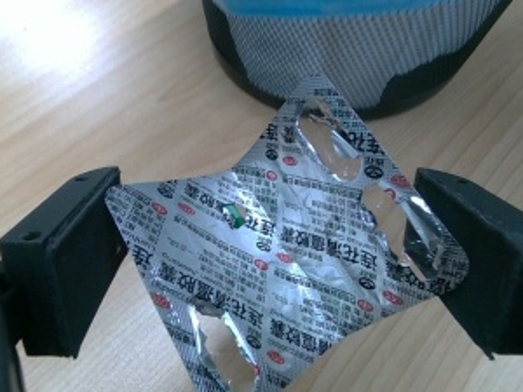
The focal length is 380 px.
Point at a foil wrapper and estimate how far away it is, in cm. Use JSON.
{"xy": [264, 251], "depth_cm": 8.8}
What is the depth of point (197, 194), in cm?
9.0
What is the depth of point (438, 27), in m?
0.18
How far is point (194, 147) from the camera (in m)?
0.24
